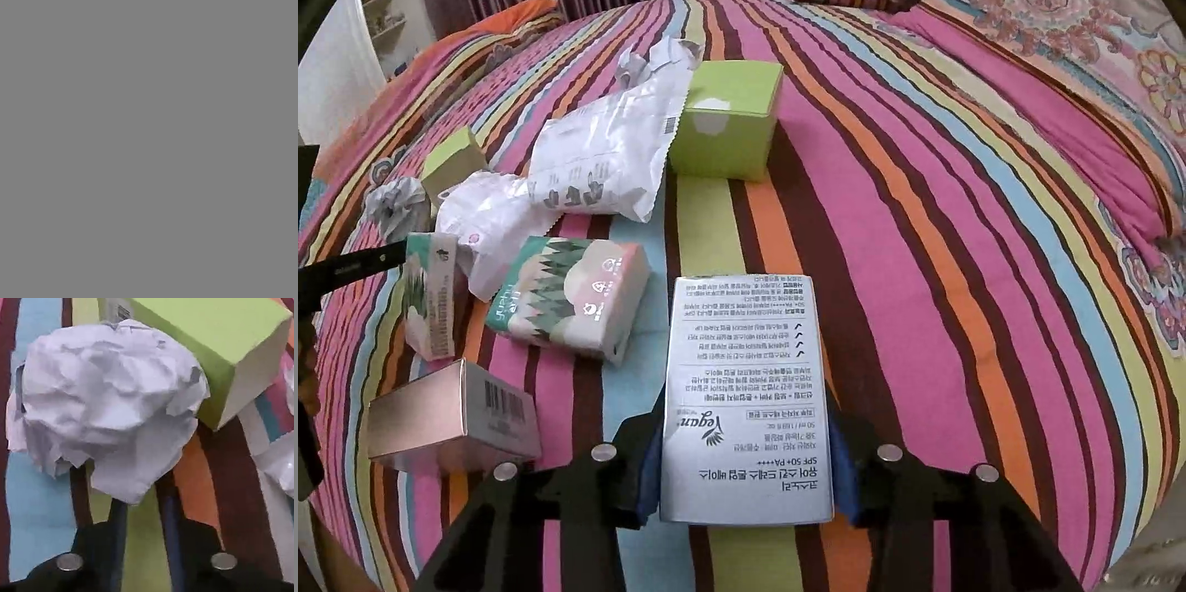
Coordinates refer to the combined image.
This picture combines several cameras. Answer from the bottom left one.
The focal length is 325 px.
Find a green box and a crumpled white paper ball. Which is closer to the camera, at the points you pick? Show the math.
Green box: pixel (198, 329), depth: about 12.6 cm
Crumpled white paper ball: pixel (106, 403), depth: about 9.9 cm
Depths: 9.9 < 12.6
Answer: crumpled white paper ball
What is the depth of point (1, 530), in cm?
12.7
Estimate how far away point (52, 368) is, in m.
0.098
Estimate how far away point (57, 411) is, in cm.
9.8
